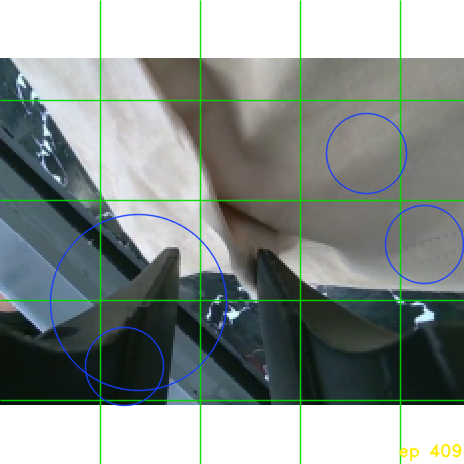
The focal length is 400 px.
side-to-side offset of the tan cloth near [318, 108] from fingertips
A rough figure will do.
Right by 3 cm
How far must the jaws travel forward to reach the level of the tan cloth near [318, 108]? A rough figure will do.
2 cm
